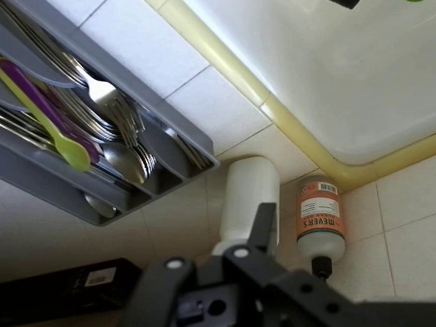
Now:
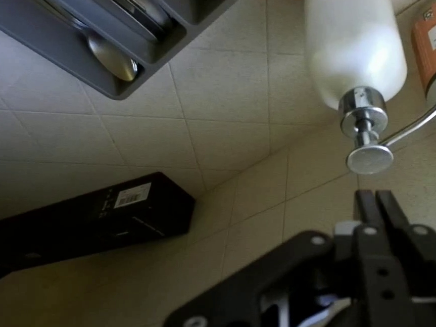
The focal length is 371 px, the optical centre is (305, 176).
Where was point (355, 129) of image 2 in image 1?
hidden
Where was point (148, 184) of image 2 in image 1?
[114, 268]
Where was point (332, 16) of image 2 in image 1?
[236, 213]
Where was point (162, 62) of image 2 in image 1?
[134, 210]
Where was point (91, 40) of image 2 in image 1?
[86, 195]
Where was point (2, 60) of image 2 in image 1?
[16, 194]
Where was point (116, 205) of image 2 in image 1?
[86, 284]
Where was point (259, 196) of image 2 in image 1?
hidden
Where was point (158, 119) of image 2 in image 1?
[126, 227]
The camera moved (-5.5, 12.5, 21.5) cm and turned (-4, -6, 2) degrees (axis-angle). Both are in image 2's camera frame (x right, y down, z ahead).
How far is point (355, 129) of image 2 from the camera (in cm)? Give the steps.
Same point in image 1: hidden, so can't triangulate
Depth ~ 23.9 cm
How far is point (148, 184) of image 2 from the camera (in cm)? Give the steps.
Same point in image 1: (114, 268)
Lens distortion: small
With the camera's turn undone = (114, 268) rotated by (4, 6, -2) degrees = (166, 243)
Disparity in y = 243 - 184 = 59 px
Pixels from centre = 243 - 176 = 67 px
Depth = (focal length * move down - pixels from centre * move ahead) / disparity = (371 * 12.5 - 67 * 21.5) / 59 = (4637.5 - 1440.5) / 59 = 3197 / 59 = 54.2 cm
